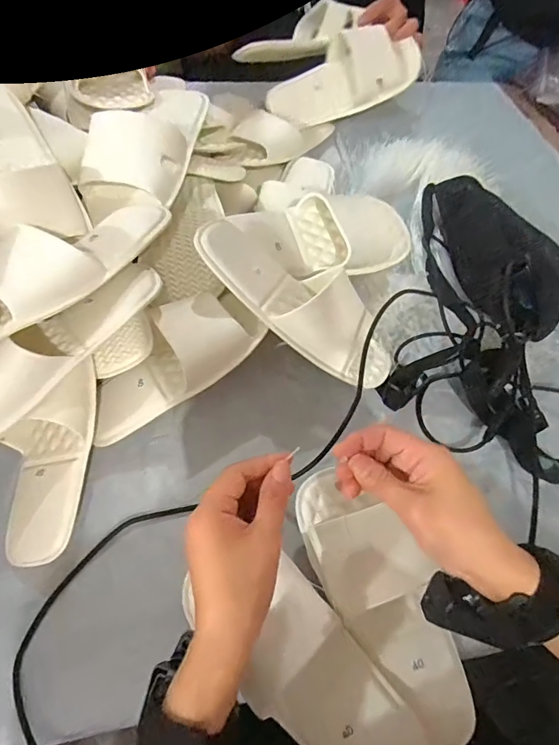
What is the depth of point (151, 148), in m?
0.515
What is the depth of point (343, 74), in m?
0.740
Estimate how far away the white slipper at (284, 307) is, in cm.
48.6
